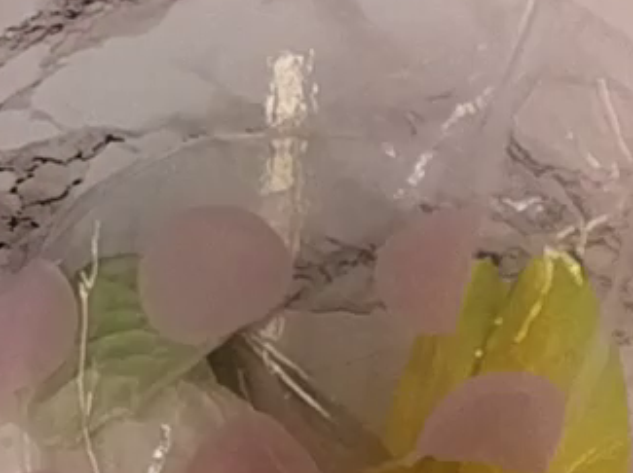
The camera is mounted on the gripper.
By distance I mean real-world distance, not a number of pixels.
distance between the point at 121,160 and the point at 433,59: 9 centimeters
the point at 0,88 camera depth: 19 centimeters
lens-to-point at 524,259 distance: 18 centimeters
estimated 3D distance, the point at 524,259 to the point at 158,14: 13 centimeters
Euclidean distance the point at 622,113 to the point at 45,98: 17 centimeters
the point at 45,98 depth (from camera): 19 centimeters
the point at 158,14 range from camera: 19 centimeters
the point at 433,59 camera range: 19 centimeters
